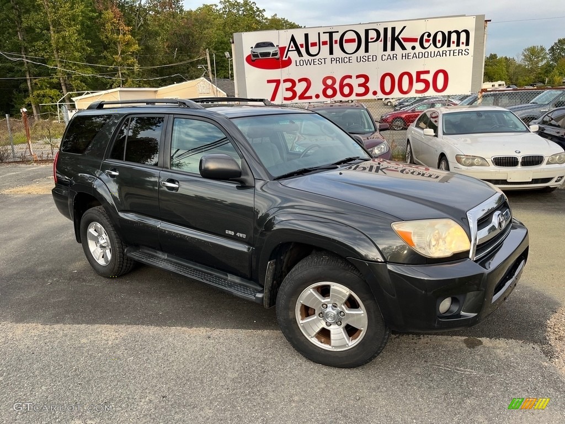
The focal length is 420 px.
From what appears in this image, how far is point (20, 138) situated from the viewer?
2455cm

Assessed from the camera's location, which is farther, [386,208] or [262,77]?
[262,77]

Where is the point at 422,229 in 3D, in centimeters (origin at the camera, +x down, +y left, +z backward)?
(11, -83, -252)

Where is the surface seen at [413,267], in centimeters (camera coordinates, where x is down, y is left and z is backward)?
(32, -77, -247)

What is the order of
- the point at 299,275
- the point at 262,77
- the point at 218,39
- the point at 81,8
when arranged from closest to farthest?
1. the point at 299,275
2. the point at 262,77
3. the point at 81,8
4. the point at 218,39

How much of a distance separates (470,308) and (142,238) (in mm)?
2895

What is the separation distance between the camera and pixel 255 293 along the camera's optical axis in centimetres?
316

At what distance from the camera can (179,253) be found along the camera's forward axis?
3.73 meters

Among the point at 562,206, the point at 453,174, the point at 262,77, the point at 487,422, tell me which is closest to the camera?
the point at 487,422

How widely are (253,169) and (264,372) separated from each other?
4.74 ft

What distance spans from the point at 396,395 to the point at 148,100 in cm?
338

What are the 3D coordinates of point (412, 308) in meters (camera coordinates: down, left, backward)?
(0.57, -0.77, -2.50)

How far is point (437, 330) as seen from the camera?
254 cm

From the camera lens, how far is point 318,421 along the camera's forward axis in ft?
7.94

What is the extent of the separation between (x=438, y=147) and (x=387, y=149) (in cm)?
92

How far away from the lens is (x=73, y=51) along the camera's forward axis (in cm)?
4372

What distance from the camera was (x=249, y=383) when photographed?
9.12ft

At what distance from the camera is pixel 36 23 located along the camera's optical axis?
42500 millimetres

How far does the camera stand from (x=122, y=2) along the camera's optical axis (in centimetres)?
5534

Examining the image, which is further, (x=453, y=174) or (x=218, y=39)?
(x=218, y=39)

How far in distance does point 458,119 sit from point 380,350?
6.70 metres

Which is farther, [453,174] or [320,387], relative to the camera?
[453,174]

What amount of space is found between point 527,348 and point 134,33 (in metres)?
62.6
